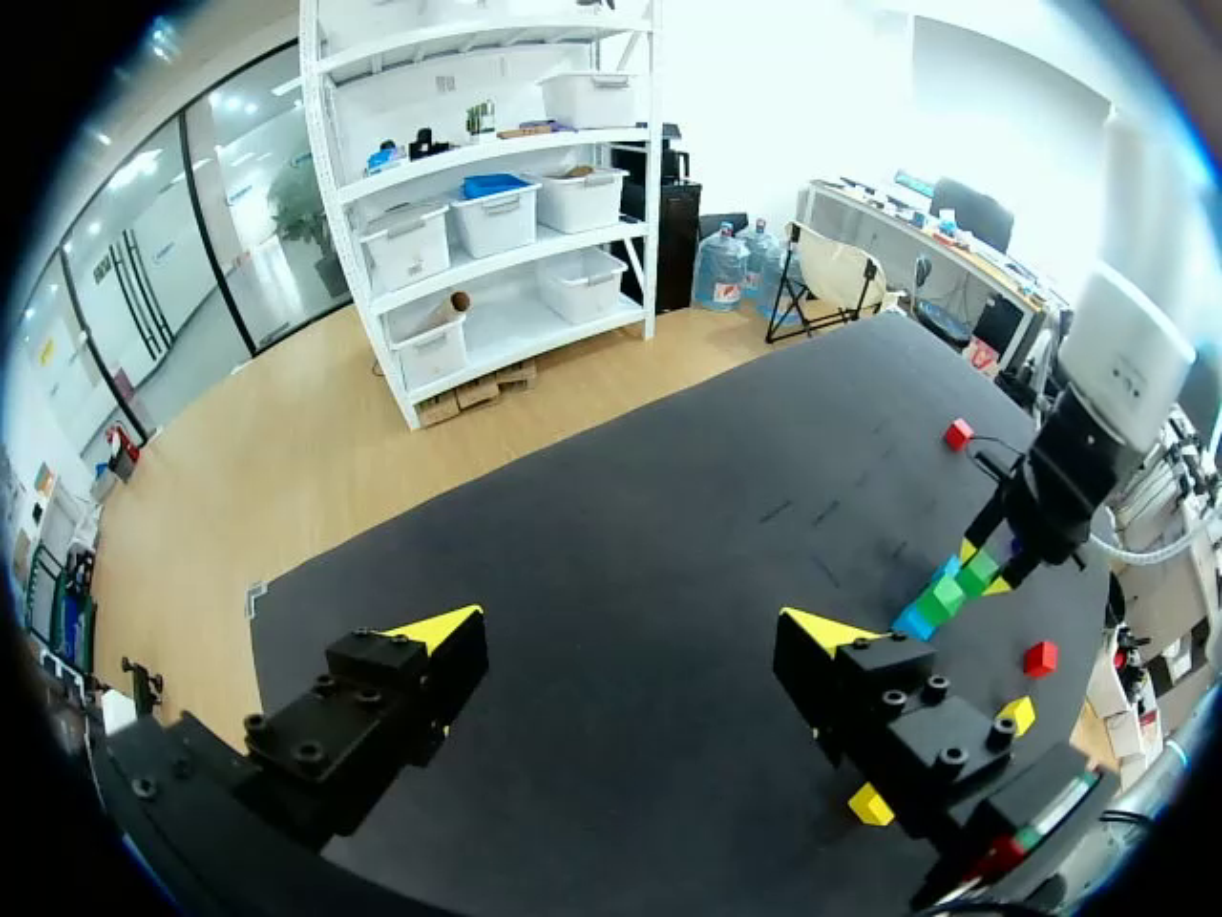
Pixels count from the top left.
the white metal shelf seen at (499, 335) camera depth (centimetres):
155.3
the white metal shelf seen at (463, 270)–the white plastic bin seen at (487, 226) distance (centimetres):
16.8
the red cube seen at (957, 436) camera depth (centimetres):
41.1
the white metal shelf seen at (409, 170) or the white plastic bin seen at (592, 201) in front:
white metal shelf
